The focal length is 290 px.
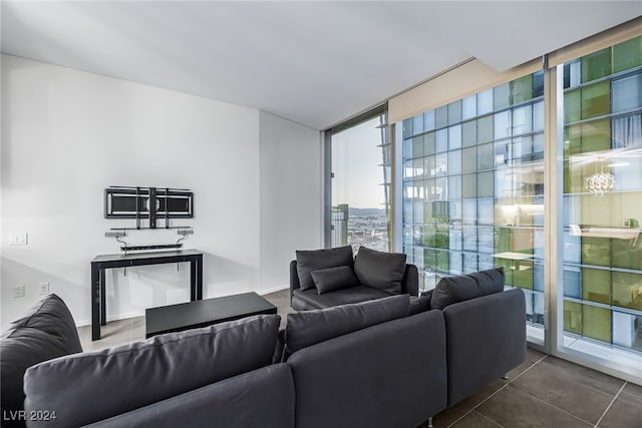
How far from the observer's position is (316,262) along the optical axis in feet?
9.96

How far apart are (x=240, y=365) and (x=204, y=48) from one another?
2.70 m

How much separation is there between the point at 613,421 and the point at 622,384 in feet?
1.81

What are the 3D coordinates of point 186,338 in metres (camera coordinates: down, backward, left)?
(0.43, -1.00, 0.47)

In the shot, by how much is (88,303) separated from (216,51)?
294 centimetres

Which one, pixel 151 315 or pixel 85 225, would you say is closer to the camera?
pixel 151 315

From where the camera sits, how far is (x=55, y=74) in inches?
117

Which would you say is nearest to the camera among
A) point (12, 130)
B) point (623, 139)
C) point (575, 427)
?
point (575, 427)

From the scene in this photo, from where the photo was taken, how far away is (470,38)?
206 centimetres

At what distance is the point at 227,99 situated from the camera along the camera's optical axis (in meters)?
3.80

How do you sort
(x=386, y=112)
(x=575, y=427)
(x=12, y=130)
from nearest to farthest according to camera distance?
(x=575, y=427), (x=12, y=130), (x=386, y=112)

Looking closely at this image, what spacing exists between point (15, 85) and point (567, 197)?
204 inches

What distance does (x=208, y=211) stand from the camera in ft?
12.5

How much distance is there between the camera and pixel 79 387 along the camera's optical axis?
0.80 metres

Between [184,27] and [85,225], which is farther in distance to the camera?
[85,225]

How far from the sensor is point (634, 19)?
6.31ft

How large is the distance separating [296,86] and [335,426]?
323 centimetres

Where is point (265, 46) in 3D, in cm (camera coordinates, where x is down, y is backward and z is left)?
(-148, -255, 49)

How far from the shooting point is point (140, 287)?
3396mm

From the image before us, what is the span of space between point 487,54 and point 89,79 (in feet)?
12.8

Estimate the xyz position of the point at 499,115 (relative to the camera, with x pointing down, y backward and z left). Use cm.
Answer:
(-99, -289, -178)

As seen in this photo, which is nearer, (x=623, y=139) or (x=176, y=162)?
(x=623, y=139)

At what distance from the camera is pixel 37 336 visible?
102 cm
